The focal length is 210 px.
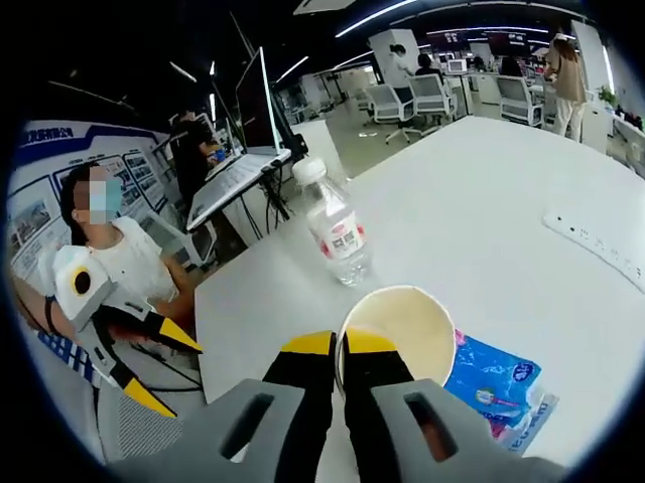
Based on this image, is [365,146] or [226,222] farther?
[365,146]

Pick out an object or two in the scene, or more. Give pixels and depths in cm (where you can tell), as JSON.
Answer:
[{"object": "packet", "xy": [496, 382]}, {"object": "bottle", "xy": [336, 232], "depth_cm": 22.3}, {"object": "white power strip", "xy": [597, 248]}]

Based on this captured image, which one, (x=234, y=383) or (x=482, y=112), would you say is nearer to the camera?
(x=234, y=383)

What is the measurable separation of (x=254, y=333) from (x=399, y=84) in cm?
321.4

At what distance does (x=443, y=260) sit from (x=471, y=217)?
0.104m

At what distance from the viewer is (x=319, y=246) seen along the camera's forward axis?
0.248m

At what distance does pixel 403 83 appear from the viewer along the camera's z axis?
228.0 centimetres

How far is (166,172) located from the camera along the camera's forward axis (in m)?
3.288

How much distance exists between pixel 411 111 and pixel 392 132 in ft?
2.538

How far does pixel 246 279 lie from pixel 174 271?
49.0 centimetres

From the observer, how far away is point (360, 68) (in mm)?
4294

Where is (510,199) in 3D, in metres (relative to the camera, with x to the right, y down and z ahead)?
(0.323, -0.062, 0.282)

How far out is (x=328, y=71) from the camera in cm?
441.2

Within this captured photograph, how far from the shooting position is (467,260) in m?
0.243

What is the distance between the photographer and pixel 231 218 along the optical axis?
5.585 ft

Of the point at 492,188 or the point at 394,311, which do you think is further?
the point at 492,188

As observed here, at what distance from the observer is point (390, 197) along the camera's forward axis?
419 millimetres

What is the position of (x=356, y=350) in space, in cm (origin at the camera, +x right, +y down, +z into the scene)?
(1.0, 5.0, 8.0)
